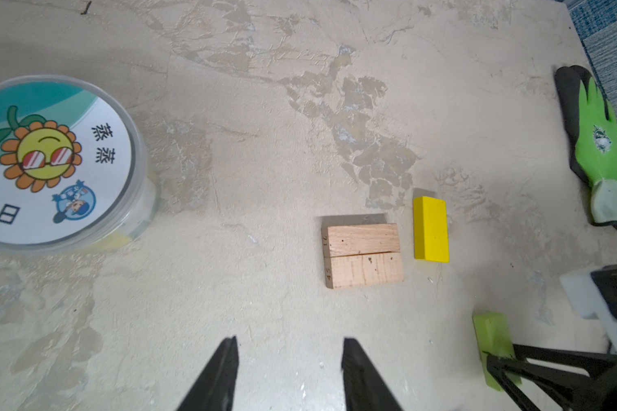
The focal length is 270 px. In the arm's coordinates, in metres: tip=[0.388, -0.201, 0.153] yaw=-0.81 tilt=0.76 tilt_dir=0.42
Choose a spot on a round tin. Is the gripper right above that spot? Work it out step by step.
Round tin: pixel (37, 163)
Going straight down, the gripper lands at: (235, 281)
Offset right in the picture ≈ -0.106 m
Offset up in the picture ≈ 0.063 m
Picture right, in the arm's axes = (cos(yaw), sin(yaw)) = (cos(-0.81), sin(-0.81)) = (0.689, -0.724)
Picture up, in the arm's axes = (-sin(yaw), cos(yaw)) = (0.724, 0.689)
Move = offset right * picture right + offset up * picture up = -0.106 * (0.689, -0.724) + 0.063 * (0.724, 0.689) = (-0.027, 0.120) m
Target = tip + move = (0.388, -0.201) + (-0.027, 0.120) = (0.361, -0.081) m
Length of the move = sqrt((-0.027)^2 + 0.120^2) = 0.123 m
Lined up (within 0.02 m)? 0.123 >= 0.02, so no
